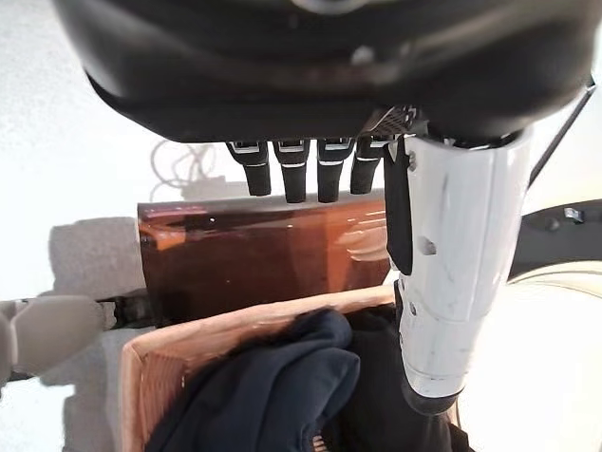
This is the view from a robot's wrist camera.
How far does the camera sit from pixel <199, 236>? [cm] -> approximately 23.1 cm
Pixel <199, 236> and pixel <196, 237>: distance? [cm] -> approximately 0.3 cm
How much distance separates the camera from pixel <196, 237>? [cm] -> approximately 23.0 cm
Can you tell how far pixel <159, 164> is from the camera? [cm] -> approximately 46.4 cm
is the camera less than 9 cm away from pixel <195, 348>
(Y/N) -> N
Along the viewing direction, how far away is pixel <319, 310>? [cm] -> approximately 21.6 cm
